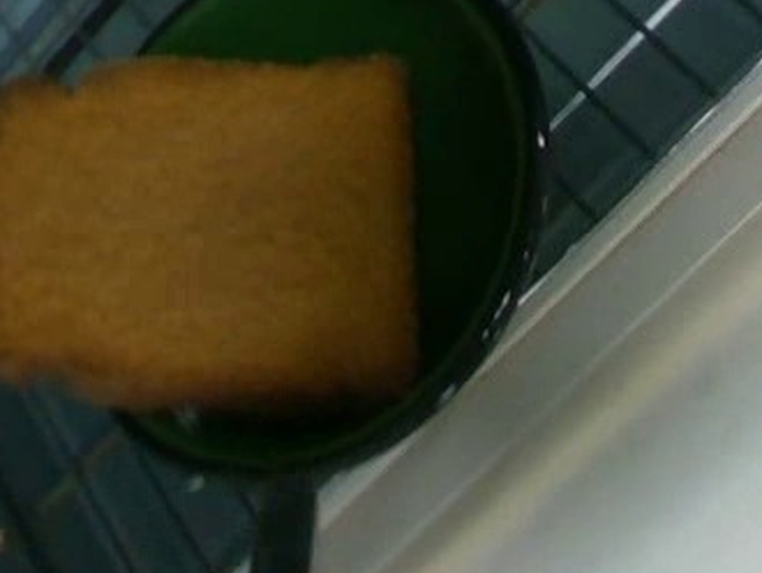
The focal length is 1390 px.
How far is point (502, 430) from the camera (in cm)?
39.9
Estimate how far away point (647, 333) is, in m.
0.380
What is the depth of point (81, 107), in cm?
40.1
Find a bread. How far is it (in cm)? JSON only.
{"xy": [169, 234], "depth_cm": 39.2}
